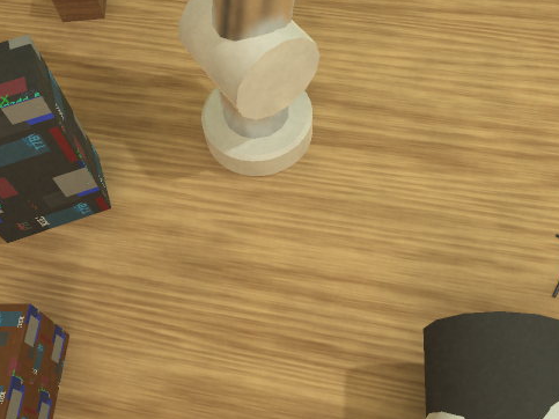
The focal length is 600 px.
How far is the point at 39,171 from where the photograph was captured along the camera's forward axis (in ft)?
1.57

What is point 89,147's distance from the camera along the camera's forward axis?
1.807 ft

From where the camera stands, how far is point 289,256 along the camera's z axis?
0.53 meters

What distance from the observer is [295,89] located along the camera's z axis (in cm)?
49.3

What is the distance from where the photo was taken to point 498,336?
371 millimetres

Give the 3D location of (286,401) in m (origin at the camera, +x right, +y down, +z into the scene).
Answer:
(0.005, 0.149, 0.480)

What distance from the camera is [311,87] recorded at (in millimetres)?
618

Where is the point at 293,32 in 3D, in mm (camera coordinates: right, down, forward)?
(10, -133, 445)

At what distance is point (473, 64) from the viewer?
62.2 centimetres

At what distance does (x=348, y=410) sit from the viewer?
475 mm

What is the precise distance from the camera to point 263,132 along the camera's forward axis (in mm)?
544
